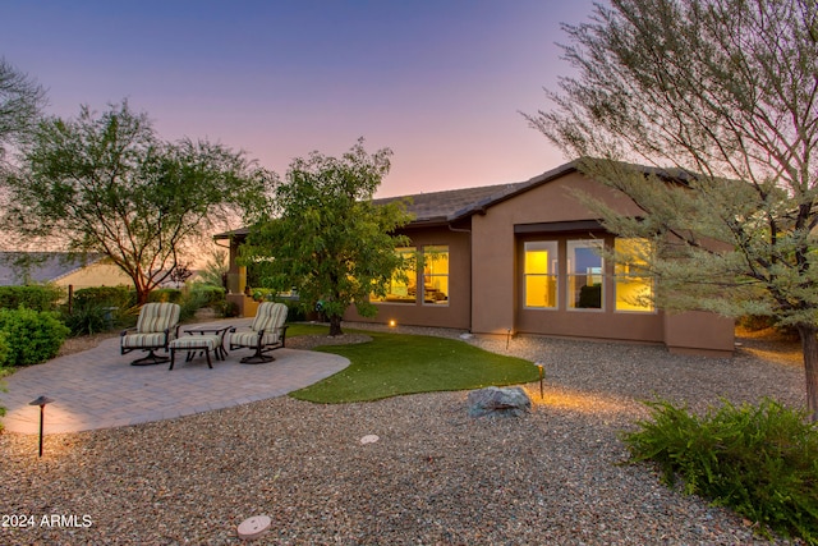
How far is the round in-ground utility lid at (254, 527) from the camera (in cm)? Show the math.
Endpoints: (236, 530), (271, 521)
Physical span ≈ 22.6 cm
Span in the image = √((271 − 236)² + (530 − 521)²) = 36 px
Focal length ≈ 400 px
Distance = focal length × physical span ÷ span in the image = 400 × 22.6 ÷ 36 = 251.1 cm
